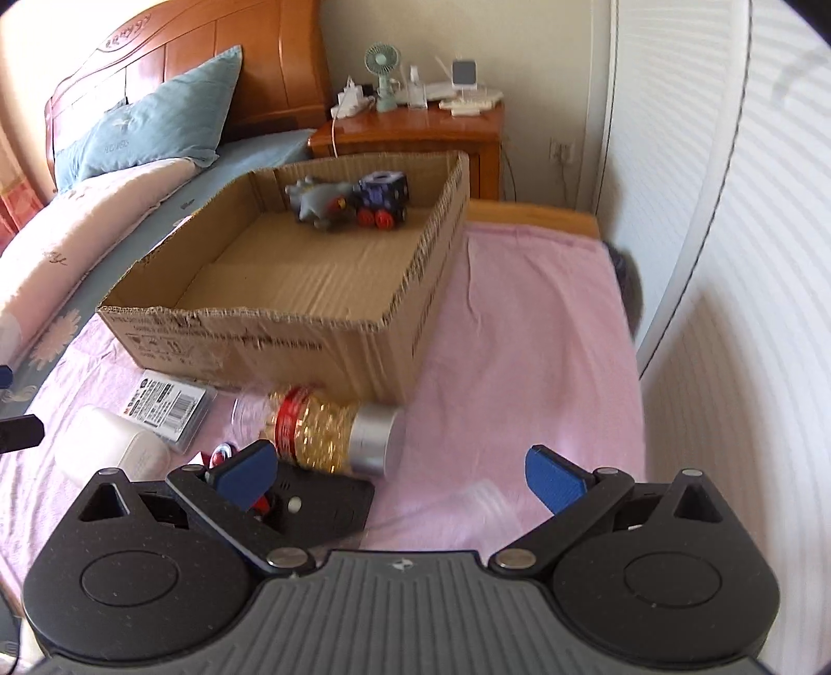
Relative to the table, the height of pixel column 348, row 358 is 5.8 centimeters.
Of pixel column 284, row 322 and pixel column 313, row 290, pixel column 284, row 322 is higher.
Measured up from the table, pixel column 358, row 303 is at 1.9 centimeters.
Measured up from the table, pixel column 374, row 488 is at 0.0 centimeters.
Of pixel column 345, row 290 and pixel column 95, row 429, pixel column 95, row 429 is higher.
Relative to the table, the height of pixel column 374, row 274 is 2.2 centimeters.
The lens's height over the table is 20.0 centimeters.
